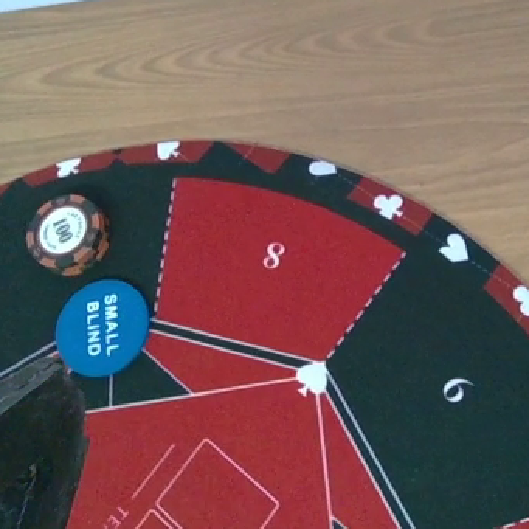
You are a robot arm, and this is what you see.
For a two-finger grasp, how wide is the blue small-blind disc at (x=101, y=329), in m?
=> 0.049 m or so.
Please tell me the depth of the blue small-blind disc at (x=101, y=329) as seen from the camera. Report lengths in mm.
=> Somewhere near 305 mm.
